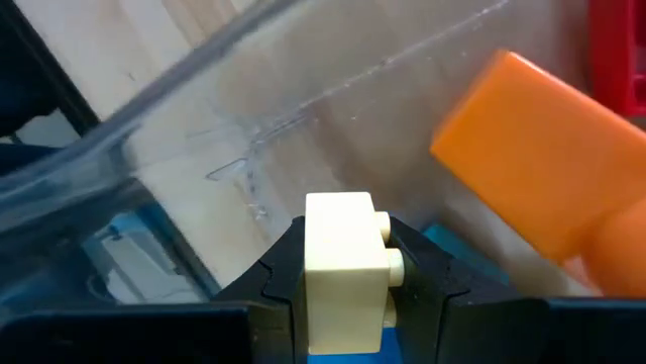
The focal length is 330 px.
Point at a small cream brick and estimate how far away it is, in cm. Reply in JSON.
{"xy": [343, 257], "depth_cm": 7.9}
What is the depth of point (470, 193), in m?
0.12
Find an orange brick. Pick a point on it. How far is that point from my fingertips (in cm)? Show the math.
Where the fingertips would meet: at (353, 236), depth ≈ 10.9 cm
Orange brick: at (534, 182), depth ≈ 7.3 cm
Forward = object depth - fingertip depth = 7.3 - 10.9 = -3.6 cm
Right of the fingertips ≈ 3.7 cm
Down from the fingertips ≈ -1.8 cm
Total distance = sqrt(forward^2 + right^2 + down^2) = sqrt((-3.6)^2 + 3.7^2 + (-1.8)^2) = 5.5 cm
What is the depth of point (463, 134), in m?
0.08
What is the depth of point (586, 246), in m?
0.07
